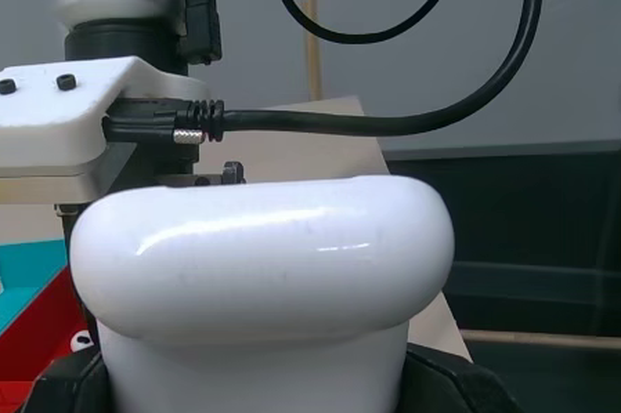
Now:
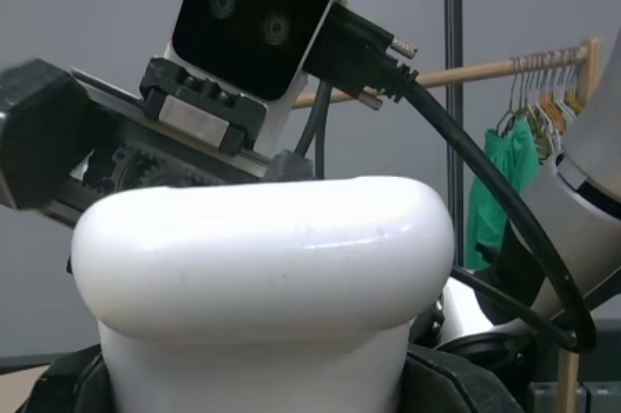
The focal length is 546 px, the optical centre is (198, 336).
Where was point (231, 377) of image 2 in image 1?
moved
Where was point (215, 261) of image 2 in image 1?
moved
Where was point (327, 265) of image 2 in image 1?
moved
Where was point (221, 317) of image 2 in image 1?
moved
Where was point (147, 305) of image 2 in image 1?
moved
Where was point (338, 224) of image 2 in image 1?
moved
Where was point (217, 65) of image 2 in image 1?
out of view
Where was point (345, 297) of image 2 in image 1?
moved
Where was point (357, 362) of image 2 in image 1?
moved
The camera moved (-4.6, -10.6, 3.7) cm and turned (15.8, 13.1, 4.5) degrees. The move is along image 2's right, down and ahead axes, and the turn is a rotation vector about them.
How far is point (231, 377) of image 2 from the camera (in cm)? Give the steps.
Same point in image 1: it moved, so can't triangulate
Estimated depth ≈ 8.6 cm
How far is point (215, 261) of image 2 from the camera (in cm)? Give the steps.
Same point in image 1: it moved, so can't triangulate
Estimated depth ≈ 7.0 cm
